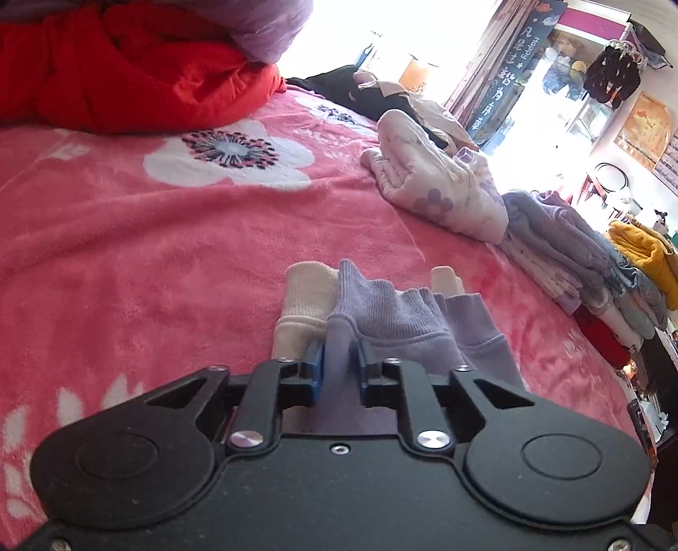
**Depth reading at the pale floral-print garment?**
Somewhere near 14.8 inches.

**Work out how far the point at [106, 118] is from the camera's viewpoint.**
8.8 inches from the camera.

